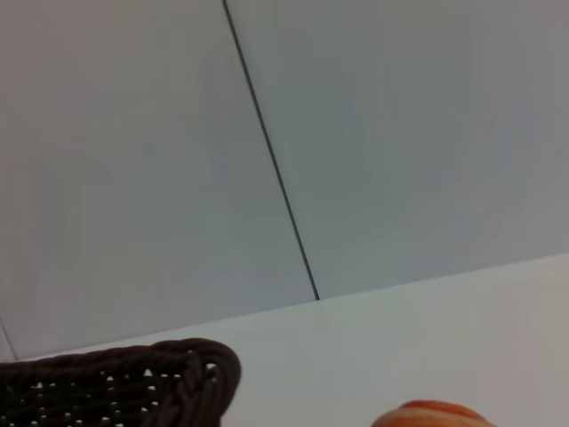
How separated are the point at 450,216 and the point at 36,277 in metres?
0.423

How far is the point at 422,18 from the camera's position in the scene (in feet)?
1.379

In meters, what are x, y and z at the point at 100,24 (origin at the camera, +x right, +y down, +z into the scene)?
(-0.159, -0.160, 0.456)

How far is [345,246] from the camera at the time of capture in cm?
51.1

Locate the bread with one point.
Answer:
(431, 414)

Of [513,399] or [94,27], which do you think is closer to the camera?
[513,399]

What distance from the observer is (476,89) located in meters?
0.438

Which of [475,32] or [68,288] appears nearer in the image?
[475,32]

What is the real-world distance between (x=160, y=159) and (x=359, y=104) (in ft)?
0.620

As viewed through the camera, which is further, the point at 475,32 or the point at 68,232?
the point at 68,232

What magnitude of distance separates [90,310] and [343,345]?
0.939ft

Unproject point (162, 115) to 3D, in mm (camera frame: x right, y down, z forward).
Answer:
(-114, -89, 481)

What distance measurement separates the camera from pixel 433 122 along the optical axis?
1.486ft

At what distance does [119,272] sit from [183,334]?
92 mm

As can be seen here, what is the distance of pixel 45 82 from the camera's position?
0.483 meters

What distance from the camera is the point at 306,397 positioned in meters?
0.404

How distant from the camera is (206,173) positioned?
499 millimetres

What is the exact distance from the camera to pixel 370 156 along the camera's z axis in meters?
0.471
